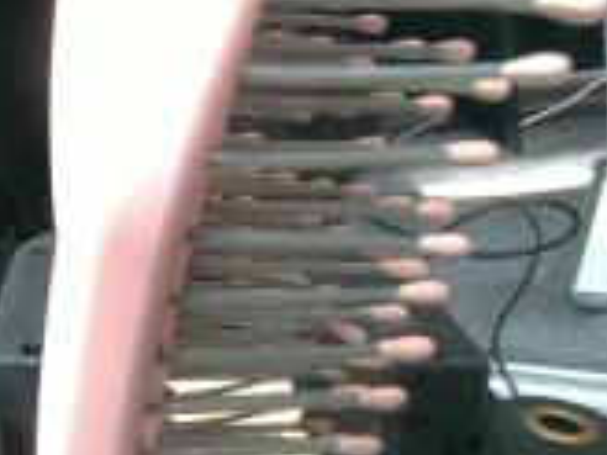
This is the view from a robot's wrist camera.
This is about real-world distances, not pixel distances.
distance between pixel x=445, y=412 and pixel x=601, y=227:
1.54 metres
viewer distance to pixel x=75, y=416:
0.06 metres
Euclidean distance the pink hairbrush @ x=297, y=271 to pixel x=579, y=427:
0.03 metres
